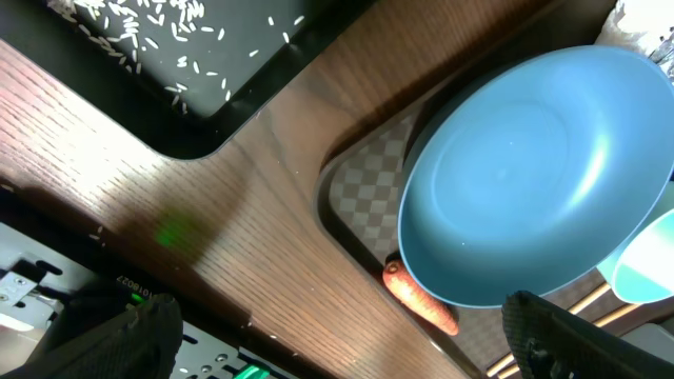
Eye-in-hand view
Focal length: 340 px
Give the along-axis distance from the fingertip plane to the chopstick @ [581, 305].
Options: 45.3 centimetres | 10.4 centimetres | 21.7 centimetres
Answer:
21.7 centimetres
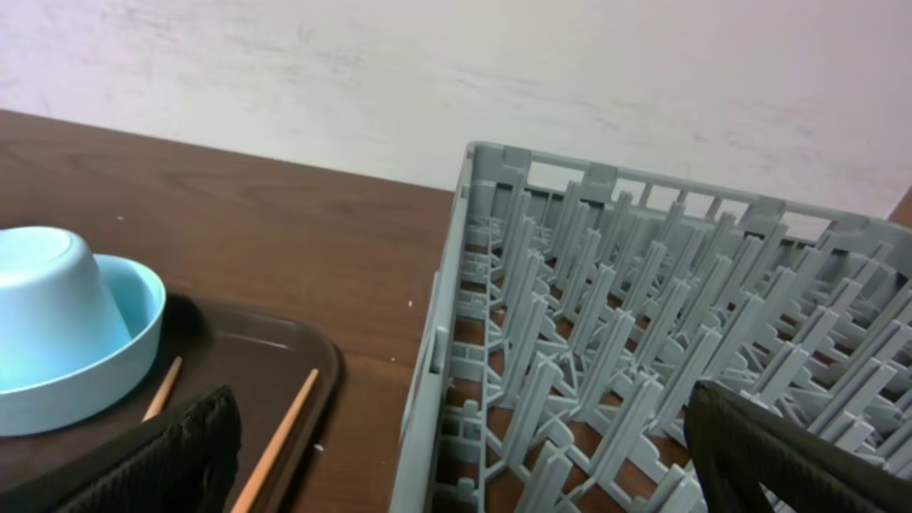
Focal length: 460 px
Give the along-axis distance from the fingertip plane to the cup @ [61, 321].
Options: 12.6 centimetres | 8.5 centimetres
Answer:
12.6 centimetres
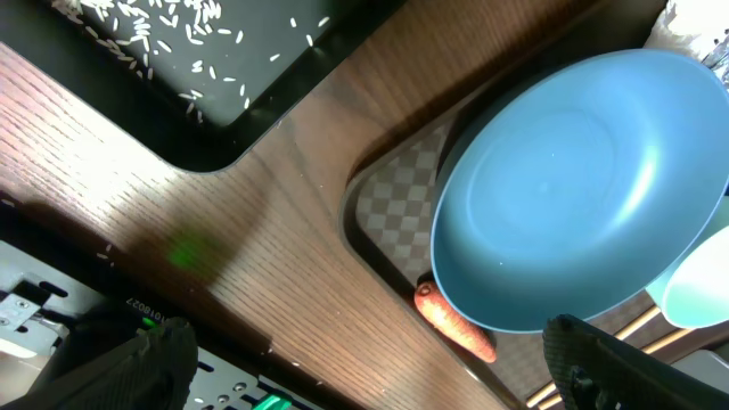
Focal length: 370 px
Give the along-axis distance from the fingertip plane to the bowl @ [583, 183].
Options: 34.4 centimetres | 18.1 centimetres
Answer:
18.1 centimetres
